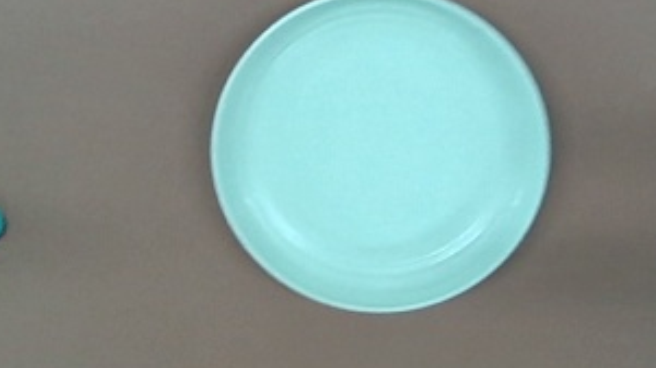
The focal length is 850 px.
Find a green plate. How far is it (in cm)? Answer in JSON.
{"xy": [384, 133], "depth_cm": 51.2}
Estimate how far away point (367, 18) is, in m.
0.493
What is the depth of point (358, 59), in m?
0.501
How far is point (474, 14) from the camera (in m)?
0.477
